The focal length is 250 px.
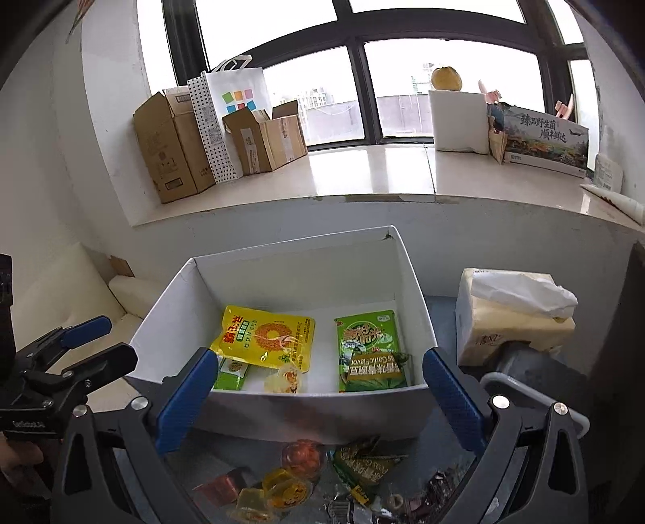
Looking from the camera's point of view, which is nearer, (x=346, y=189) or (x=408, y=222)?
(x=408, y=222)

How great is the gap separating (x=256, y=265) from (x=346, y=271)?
11.9cm

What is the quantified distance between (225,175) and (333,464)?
815 millimetres

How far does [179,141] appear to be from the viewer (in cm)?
58.9

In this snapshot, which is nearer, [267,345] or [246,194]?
[267,345]

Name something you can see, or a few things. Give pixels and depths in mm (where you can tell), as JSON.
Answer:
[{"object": "grey tray", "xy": [536, 387]}, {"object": "tissue pack", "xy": [516, 319], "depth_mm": 180}]

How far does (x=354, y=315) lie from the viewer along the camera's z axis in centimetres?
32.5

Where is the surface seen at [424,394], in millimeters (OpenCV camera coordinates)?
(66, 72, 131)

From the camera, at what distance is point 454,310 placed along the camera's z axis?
31.0 centimetres

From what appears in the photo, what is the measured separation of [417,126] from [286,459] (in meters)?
0.96

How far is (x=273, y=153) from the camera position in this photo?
0.66 m

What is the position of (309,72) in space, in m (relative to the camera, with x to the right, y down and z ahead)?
(-0.030, -0.770, 0.688)

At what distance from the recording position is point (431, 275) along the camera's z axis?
0.39m

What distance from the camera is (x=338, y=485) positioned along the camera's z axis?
17.1 cm

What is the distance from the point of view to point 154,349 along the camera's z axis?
0.23m

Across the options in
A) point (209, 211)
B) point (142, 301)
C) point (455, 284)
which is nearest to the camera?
point (455, 284)

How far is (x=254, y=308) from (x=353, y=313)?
15.2 centimetres

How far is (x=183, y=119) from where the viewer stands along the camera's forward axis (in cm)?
56.9
